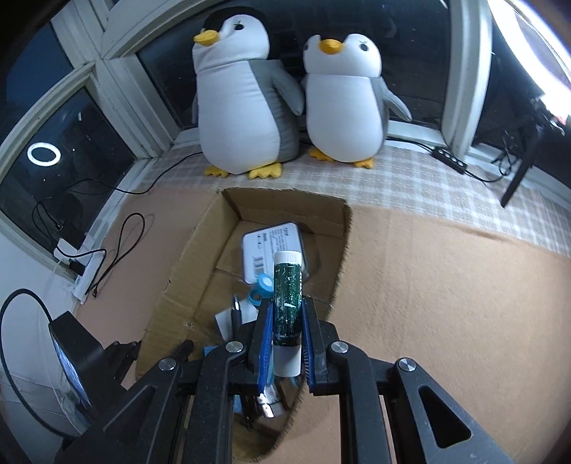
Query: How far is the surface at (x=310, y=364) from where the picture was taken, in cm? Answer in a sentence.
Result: Looking through the camera, the surface at (x=310, y=364) is about 7.2 cm away.
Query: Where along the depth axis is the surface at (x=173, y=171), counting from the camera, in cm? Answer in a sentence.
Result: Seen from the camera, the surface at (x=173, y=171) lies at a depth of 45.3 cm.
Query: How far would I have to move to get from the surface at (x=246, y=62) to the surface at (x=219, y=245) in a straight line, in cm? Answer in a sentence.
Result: Taking depth into account, the surface at (x=246, y=62) and the surface at (x=219, y=245) are 26.1 cm apart.
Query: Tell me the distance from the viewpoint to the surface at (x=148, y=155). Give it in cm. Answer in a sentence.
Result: The z-distance from the camera to the surface at (x=148, y=155) is 50.5 cm.
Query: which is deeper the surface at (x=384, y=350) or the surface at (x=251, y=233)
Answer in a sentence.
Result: Between the surface at (x=384, y=350) and the surface at (x=251, y=233), the object deeper in the scene is the surface at (x=251, y=233).
